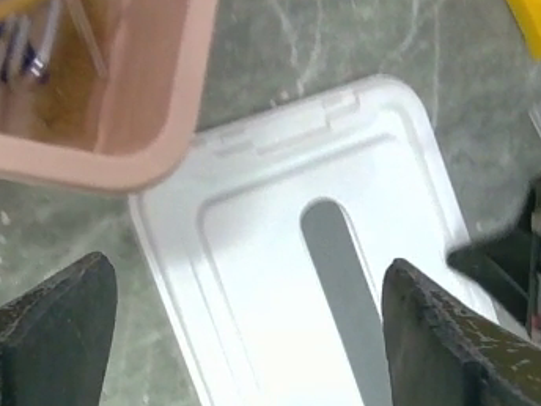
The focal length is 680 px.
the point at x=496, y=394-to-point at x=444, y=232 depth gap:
401 millimeters.
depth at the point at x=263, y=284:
417 millimeters.
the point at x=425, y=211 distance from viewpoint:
473 millimeters.
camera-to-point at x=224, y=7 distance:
421 millimeters.
